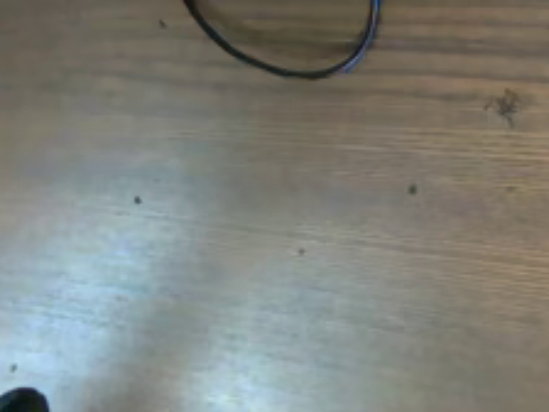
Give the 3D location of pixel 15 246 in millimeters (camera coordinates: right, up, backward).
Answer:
(-146, -22, -488)

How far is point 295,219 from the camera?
372mm

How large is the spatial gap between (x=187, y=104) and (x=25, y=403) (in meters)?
0.297

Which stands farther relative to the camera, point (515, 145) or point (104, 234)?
point (104, 234)

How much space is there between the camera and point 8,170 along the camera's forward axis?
18.46 inches

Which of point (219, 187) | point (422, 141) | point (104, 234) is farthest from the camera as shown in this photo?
point (104, 234)

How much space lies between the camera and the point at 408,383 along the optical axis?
0.370 metres

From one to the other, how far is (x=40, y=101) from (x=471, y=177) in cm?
23.8

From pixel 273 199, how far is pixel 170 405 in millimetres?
154

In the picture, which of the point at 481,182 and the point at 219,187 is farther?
the point at 219,187

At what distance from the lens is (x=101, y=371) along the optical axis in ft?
1.595

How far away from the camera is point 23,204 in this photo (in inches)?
18.59

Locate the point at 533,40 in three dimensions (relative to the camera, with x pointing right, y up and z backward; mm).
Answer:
(96, 61, -283)

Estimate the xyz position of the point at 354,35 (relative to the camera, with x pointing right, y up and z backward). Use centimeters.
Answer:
(3.3, 7.0, -32.3)

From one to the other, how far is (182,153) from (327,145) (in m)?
0.081

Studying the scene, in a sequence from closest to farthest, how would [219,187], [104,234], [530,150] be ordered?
[530,150]
[219,187]
[104,234]

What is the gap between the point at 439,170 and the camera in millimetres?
323

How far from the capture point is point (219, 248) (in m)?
0.404

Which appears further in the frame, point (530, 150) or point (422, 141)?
point (422, 141)

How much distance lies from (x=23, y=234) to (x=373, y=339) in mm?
221

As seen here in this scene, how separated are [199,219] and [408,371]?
0.125 meters

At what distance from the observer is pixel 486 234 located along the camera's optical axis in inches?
12.63

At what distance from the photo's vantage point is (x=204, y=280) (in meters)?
0.416
